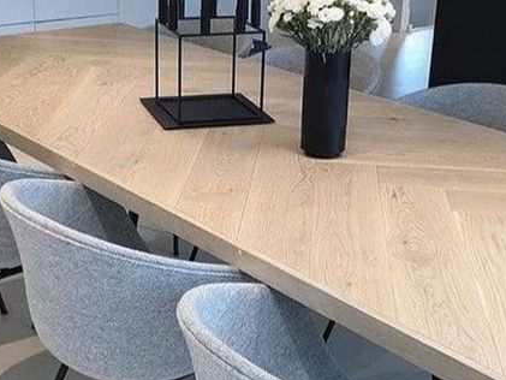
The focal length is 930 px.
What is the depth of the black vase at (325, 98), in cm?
217.0
